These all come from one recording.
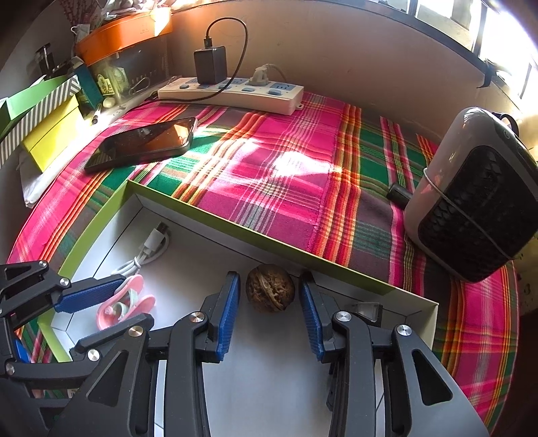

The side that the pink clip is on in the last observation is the left.
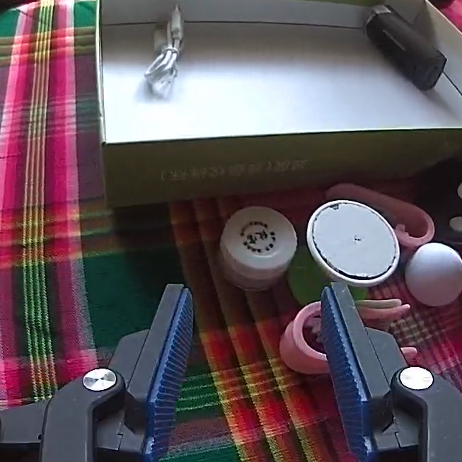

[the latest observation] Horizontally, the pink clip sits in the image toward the right.
